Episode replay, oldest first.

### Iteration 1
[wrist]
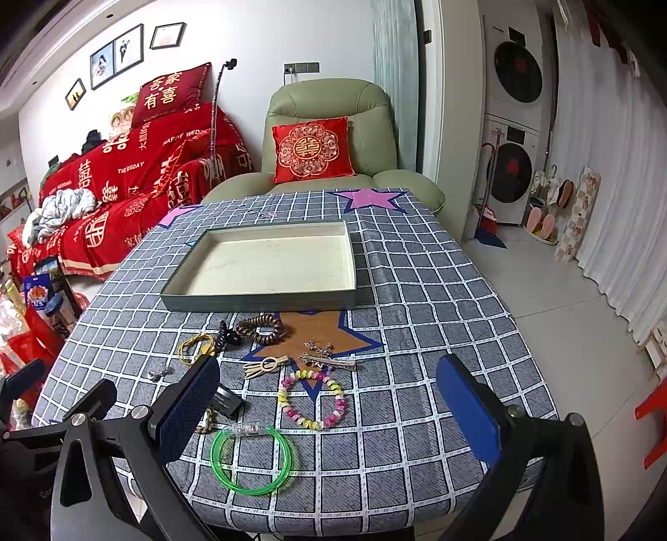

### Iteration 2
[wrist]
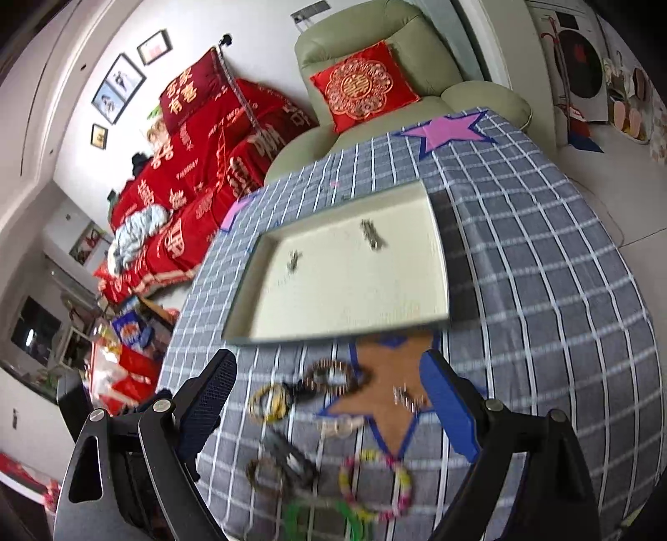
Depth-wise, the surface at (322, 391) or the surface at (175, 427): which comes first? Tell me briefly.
It's the surface at (175, 427).
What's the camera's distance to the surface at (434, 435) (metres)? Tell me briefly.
The depth is 0.173 meters.
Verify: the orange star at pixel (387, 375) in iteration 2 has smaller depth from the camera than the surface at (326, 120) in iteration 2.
Yes
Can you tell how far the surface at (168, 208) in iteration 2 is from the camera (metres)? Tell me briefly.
1.848 meters from the camera.
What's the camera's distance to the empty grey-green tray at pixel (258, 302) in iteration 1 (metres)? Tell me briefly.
The depth is 0.329 meters.
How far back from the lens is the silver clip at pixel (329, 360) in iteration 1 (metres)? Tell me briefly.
That's 0.272 meters.
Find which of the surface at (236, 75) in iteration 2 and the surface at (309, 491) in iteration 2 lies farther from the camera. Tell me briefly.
The surface at (236, 75) in iteration 2 is the farther one.
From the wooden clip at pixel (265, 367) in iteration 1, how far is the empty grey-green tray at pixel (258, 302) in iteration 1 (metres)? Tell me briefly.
Around 0.091 meters, point to point.
